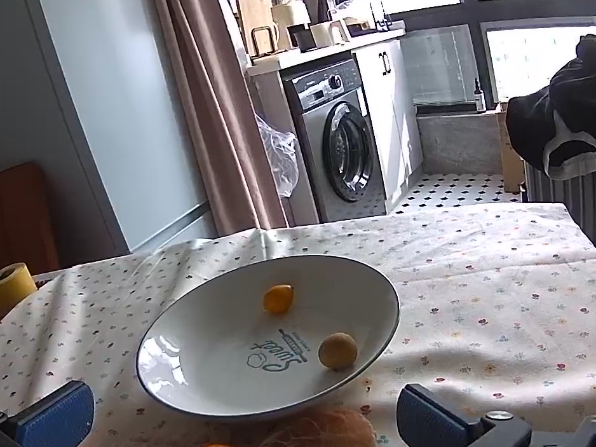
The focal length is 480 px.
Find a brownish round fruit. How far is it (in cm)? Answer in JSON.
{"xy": [337, 350], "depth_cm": 32.8}
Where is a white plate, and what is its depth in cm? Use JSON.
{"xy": [213, 356], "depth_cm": 39.4}
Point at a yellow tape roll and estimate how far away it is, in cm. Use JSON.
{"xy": [12, 284], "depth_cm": 63.1}
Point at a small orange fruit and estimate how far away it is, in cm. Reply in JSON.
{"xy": [277, 301], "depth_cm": 41.9}
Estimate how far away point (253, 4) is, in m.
1.604
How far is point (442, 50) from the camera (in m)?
2.429
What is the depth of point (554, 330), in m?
0.298
